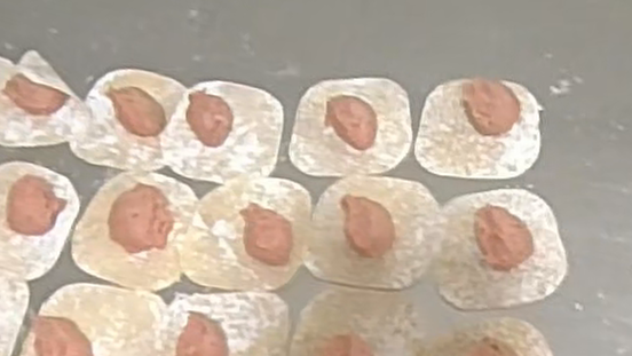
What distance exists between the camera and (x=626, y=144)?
0.555m

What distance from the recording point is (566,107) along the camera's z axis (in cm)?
57.4

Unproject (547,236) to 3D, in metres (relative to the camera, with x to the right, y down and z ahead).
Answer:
(0.142, 0.036, 0.526)

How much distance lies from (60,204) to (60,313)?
7.8 centimetres

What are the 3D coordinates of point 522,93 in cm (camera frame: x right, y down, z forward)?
(13.8, -5.7, 58.2)

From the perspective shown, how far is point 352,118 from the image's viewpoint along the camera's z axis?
567 mm

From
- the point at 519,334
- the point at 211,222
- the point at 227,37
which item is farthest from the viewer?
the point at 227,37

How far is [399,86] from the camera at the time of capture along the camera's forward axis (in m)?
0.601

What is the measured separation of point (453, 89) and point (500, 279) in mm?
143

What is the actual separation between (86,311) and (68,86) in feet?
0.550

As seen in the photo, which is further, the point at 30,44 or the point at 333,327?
the point at 30,44

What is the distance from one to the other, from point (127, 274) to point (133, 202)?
46mm

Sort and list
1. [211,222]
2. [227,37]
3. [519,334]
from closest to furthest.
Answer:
[519,334]
[211,222]
[227,37]

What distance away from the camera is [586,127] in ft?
1.852

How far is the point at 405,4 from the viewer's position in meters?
0.642

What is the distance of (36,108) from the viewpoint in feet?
2.030

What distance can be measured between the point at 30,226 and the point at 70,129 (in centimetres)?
7.7

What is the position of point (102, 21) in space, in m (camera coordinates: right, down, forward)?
(-0.158, -0.116, 0.672)

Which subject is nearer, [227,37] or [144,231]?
[144,231]

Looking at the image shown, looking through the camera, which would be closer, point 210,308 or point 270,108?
point 210,308

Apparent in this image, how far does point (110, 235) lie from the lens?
1.860 ft

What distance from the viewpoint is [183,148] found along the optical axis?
1.953ft

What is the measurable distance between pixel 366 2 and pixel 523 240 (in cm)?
23.1
